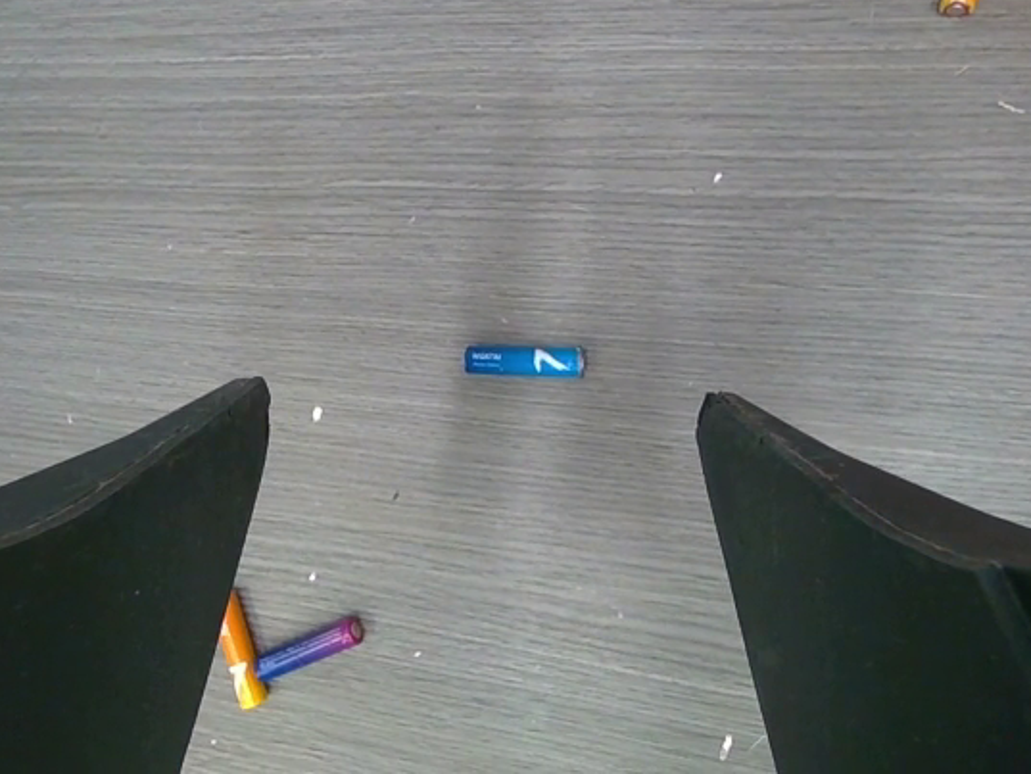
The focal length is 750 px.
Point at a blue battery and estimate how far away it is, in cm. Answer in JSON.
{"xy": [484, 360], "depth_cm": 26.8}
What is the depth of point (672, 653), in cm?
25.6
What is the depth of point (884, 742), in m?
0.080
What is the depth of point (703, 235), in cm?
26.4
